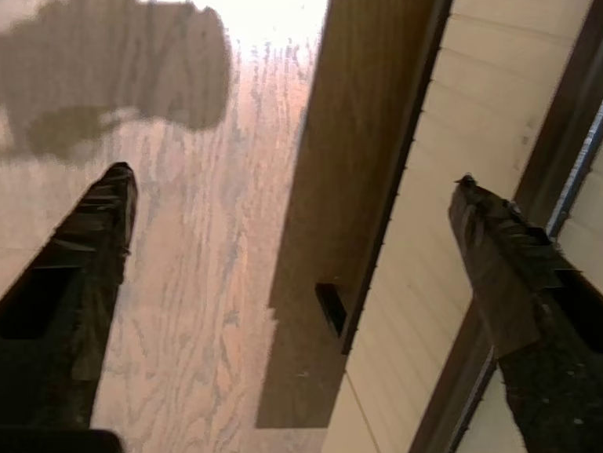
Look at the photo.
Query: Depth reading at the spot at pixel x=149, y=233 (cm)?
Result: 48.1
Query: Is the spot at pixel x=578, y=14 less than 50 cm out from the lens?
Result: yep
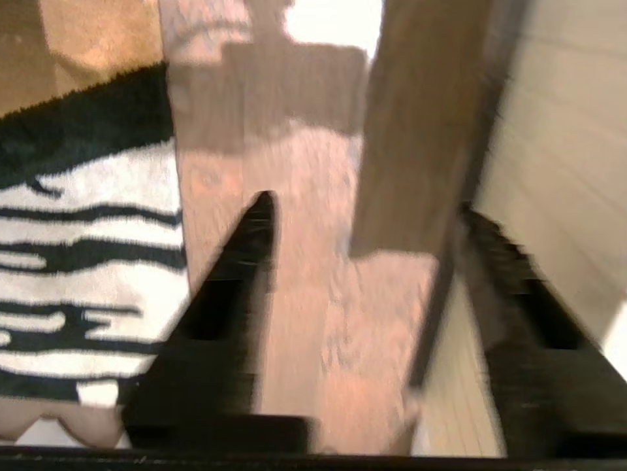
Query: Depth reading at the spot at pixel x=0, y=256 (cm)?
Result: 62.5
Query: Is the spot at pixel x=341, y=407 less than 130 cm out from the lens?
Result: yep
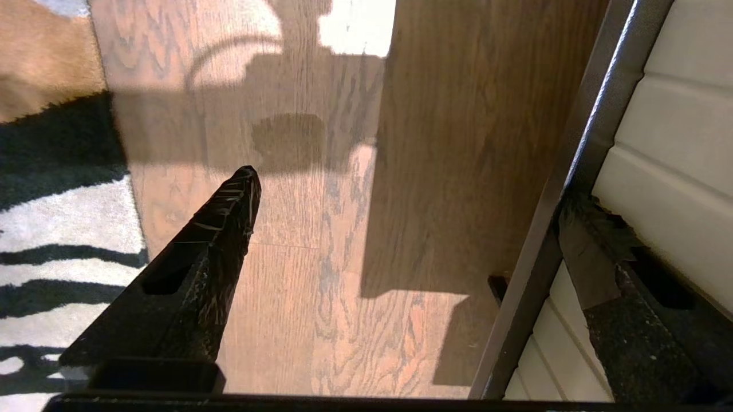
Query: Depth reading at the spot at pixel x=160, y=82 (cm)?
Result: 36.4
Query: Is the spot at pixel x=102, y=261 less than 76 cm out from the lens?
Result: yep
